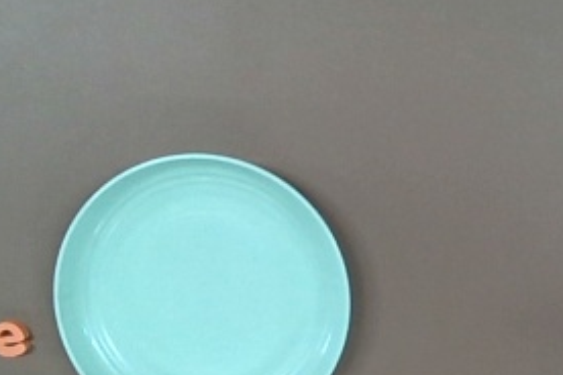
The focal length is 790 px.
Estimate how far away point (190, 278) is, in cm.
54.1
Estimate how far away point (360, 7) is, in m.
0.507
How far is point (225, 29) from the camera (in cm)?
51.1
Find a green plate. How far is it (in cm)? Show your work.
Pixel: (205, 296)
Opposite edges: (54, 298), (351, 298)
Span in pixels = 351 - 54 = 297 px
True span ≈ 19.9 cm
Distance from the camera = focal length × true span / span in pixels = 790 × 19.9 / 297 = 52.9 cm
